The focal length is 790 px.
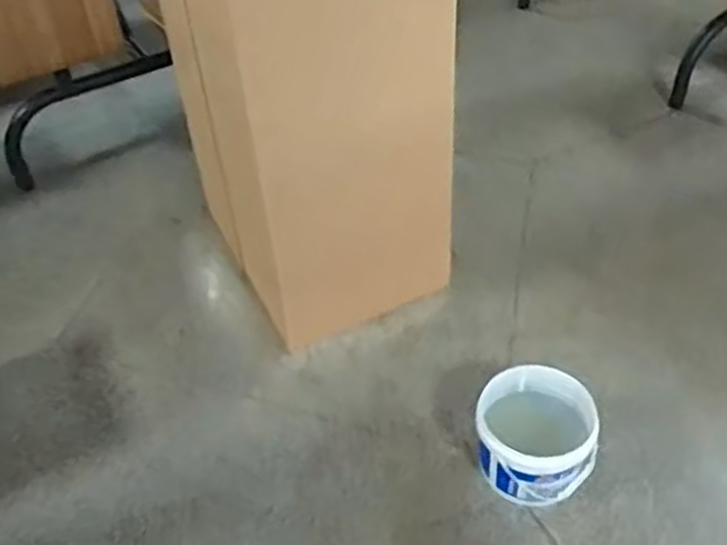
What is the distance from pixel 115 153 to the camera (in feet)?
8.676

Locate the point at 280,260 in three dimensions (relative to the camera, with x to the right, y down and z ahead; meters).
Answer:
(-0.192, -0.028, 1.810)

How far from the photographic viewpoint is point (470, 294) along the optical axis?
201.3 cm

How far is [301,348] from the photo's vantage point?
1912mm

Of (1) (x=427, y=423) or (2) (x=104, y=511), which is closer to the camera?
(2) (x=104, y=511)

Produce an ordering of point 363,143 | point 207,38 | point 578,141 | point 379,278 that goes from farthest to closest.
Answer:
1. point 578,141
2. point 379,278
3. point 363,143
4. point 207,38

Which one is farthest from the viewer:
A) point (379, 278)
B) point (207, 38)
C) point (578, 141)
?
point (578, 141)

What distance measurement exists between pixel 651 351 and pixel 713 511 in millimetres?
391

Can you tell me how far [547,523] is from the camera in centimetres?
155.9

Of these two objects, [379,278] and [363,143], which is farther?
[379,278]

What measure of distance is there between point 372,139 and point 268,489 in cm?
80.4

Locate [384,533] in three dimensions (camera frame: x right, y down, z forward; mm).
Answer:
(43, 529, 1594)

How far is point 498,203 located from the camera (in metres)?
2.356

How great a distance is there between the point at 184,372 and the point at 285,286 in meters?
0.338

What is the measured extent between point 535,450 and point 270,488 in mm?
555

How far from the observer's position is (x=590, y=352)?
6.015 feet

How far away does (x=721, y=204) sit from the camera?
228.2 cm

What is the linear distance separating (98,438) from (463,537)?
83.9 centimetres

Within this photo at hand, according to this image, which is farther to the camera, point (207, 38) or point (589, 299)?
point (589, 299)

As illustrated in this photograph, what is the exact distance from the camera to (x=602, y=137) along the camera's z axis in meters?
2.535

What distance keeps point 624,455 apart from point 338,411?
2.039 ft

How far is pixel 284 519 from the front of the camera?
160.2cm

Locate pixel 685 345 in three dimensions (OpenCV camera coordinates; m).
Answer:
(0.761, 0.172, 1.870)
